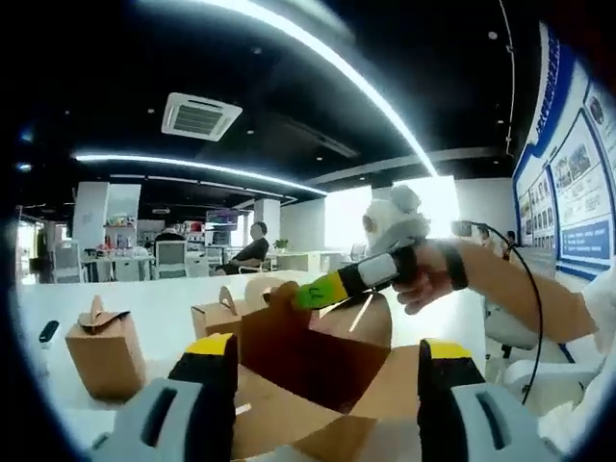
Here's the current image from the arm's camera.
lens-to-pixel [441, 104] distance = 5.9 feet
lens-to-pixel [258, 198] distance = 18.8 feet
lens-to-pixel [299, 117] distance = 7.8 feet
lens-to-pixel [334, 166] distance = 13.6 feet
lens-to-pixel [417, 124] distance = 7.7 feet
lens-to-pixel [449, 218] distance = 12.2 feet
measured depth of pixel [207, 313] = 0.8 feet
